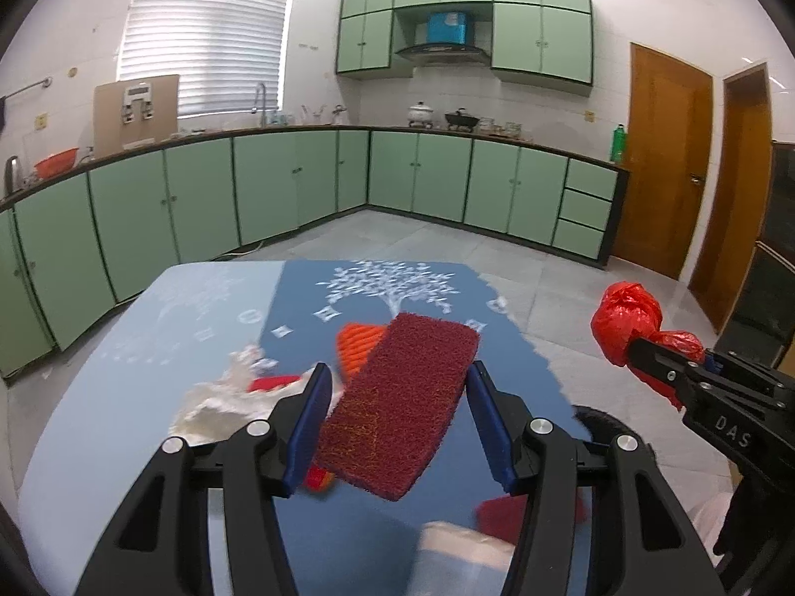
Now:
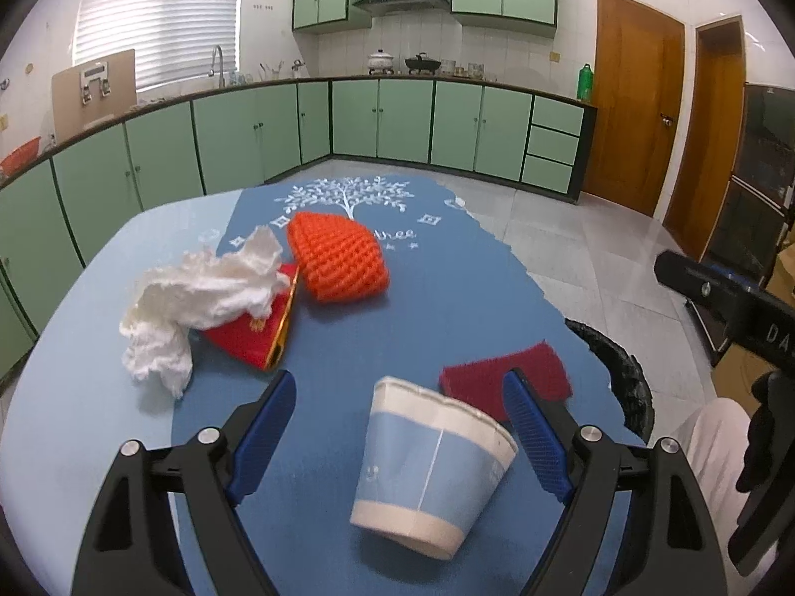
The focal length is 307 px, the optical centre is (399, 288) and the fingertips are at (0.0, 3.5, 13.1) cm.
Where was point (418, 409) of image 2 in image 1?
[459, 547]
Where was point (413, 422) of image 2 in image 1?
[454, 558]
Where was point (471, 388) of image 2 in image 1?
[504, 522]
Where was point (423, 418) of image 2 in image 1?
[463, 554]
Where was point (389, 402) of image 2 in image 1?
[436, 543]
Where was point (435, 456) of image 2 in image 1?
[469, 585]
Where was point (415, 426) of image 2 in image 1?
[456, 562]
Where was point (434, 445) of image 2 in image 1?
[470, 576]
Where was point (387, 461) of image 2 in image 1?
[431, 591]
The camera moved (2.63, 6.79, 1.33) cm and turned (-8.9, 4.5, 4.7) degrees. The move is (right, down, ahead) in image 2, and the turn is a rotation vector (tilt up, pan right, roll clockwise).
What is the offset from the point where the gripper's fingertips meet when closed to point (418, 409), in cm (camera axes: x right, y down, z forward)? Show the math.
Same point in image 1: (459, 547)
Lens distortion: too large to triangulate
Estimated depth: about 13.7 cm
Right of the camera: about 0.9 cm
Down from the camera: about 5.7 cm
From the fingertips = (right, down, depth) - fingertips = (0.9, 5.7, 13.7) - (0.0, 3.5, 13.1) = (0.9, 2.2, 0.6) cm
Between the fingers? no
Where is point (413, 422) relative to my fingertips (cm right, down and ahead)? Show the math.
Same point in image 1: (454, 558)
Lens distortion: too large to triangulate
Estimated depth: about 13.1 cm
Right of the camera: about 0.6 cm
Down from the camera: about 6.1 cm
From the fingertips = (right, down, depth) - fingertips = (0.6, 6.1, 13.1) - (0.0, 3.5, 13.1) = (0.6, 2.6, 0.0) cm
Between the fingers? no
